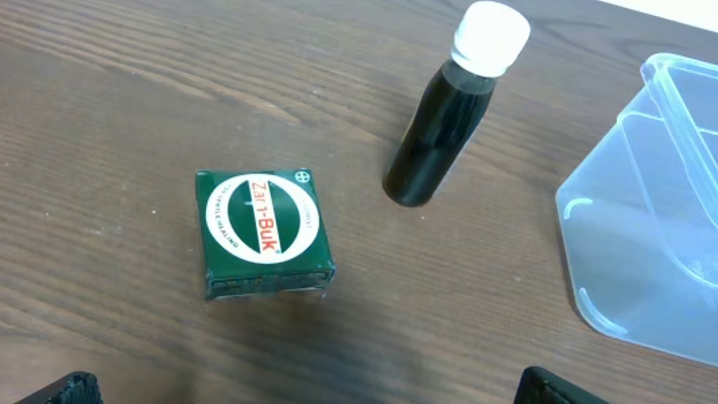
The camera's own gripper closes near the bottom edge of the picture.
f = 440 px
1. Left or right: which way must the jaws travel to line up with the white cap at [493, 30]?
Right
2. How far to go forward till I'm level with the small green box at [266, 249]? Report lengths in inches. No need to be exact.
4 inches
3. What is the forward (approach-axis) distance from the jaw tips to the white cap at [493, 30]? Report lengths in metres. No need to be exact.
0.14 metres
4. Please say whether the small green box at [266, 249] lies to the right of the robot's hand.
No
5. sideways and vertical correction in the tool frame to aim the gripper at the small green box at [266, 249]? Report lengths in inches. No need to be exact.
1 inch left; 1 inch down
